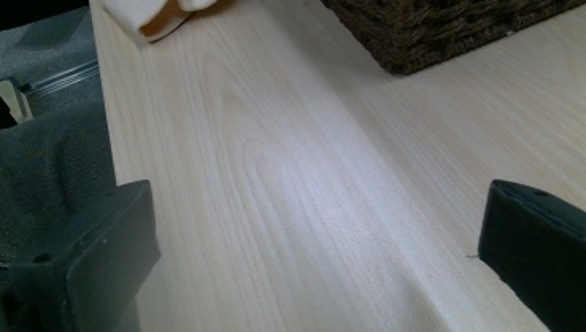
Say which is nearer to the lens: the folded sock located at (164, 0) or pixel (547, 289). Answer in JSON.

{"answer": "pixel (547, 289)"}

Estimate how far the folded sock located at (164, 0) lies from the light wooden tabletop located at (307, 177) in the physical scene. Report lengths in inches. Answer in JSON.

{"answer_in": 6.4}

Compare the depth of pixel (18, 48) and the light wooden tabletop located at (307, 177). Which is farther? Answer in JSON.

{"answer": "pixel (18, 48)"}

Depth estimate for pixel (394, 121), please. Report lengths in inches. Answer in JSON.

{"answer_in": 7.1}

Report the point-to-point distance between pixel (21, 200) and pixel (18, 48). Report lengths in inches. Answer in JSON.

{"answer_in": 53.1}

What's the spatial distance between pixel (547, 289) and pixel (394, 121)? Report lengths in inches. Answer in JSON.

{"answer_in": 4.6}

Tell me the distance between pixel (70, 115) and pixel (540, 96). Report lengths in inches. Answer in JSON.

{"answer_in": 14.0}

Tell me the distance between the camera and pixel (21, 200). Report lengths in inches. Answer in JSON.

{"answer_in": 10.3}

